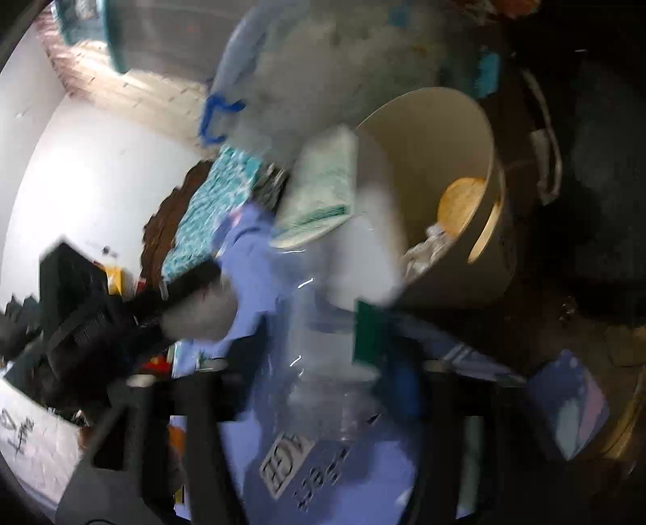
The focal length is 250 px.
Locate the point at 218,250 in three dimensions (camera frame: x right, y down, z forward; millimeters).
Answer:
(-275, -24, 618)

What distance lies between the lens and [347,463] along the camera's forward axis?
103 millimetres

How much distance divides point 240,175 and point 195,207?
4.681 feet

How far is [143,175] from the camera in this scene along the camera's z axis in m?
1.991

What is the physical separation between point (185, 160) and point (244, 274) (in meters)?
2.505

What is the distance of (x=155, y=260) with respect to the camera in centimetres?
211.7

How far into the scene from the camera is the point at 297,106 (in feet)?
1.005

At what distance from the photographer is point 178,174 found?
2185mm

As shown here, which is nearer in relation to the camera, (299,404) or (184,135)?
(299,404)

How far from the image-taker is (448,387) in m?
0.064

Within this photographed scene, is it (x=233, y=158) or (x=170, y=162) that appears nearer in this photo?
(x=233, y=158)

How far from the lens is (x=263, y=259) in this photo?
0.308 m

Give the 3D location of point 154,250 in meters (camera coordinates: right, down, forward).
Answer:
(-1.699, -0.097, 2.099)

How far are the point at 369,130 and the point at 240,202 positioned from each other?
41.9 centimetres

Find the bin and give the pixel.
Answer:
(440, 133)

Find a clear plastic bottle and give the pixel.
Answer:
(323, 351)

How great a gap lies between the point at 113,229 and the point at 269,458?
2.789 metres

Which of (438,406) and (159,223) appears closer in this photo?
(438,406)

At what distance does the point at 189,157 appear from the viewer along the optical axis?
220.9cm
